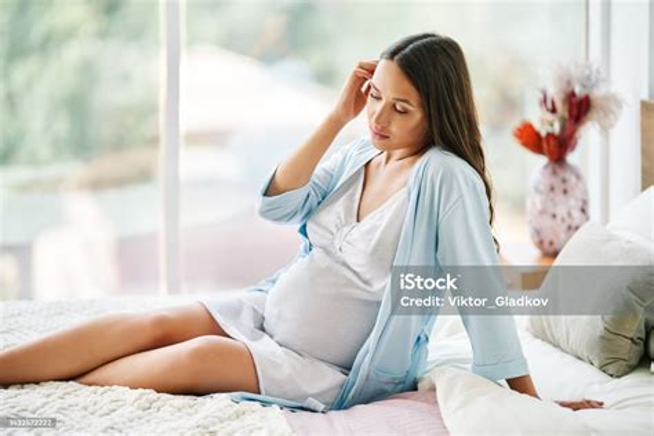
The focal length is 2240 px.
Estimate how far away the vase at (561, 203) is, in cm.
617.6
